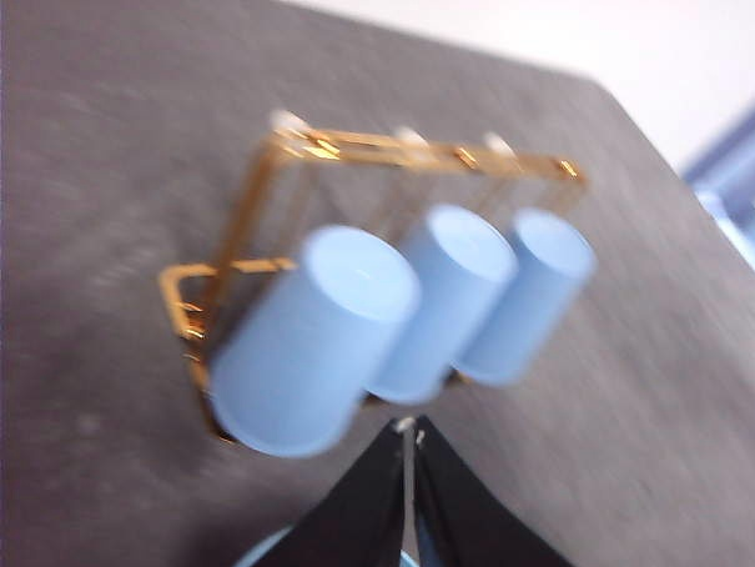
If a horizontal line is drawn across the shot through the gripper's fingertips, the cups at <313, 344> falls above it.
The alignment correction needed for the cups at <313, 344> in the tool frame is 44 mm to the left and 37 mm down.
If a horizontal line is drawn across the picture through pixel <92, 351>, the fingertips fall below it.
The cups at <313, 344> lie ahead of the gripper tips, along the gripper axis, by 127 mm.
